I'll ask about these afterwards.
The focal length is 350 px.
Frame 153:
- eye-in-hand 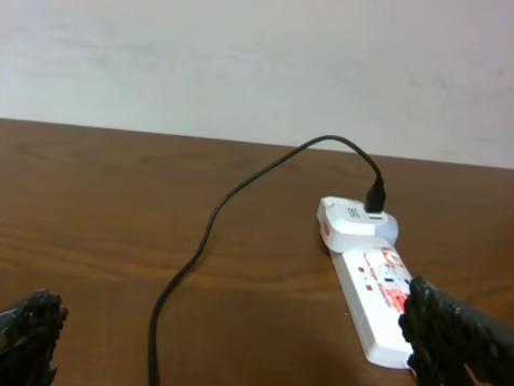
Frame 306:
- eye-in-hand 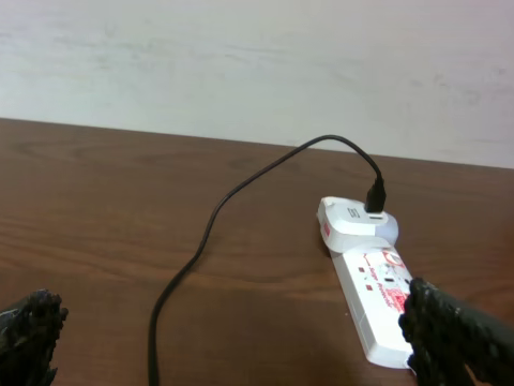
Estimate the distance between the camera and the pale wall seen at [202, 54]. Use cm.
About 54.1 cm.
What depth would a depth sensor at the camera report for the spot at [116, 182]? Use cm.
About 44.6 cm.
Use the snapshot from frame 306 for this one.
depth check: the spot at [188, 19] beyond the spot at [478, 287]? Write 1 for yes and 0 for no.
1
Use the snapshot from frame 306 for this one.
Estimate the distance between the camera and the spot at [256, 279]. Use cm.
Around 33.3 cm.
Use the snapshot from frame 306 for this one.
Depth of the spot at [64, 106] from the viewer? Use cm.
Roughly 56.3 cm.
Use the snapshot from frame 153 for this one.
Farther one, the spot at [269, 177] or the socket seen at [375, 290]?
That would be the spot at [269, 177].
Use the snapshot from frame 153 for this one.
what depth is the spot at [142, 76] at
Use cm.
Depth: 55.0 cm.
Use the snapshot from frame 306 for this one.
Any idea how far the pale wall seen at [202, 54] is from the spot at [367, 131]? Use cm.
31.0 cm
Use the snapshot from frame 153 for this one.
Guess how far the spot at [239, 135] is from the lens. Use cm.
Its depth is about 61.6 cm.
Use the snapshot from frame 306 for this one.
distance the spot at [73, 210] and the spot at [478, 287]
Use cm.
Just about 44.1 cm.
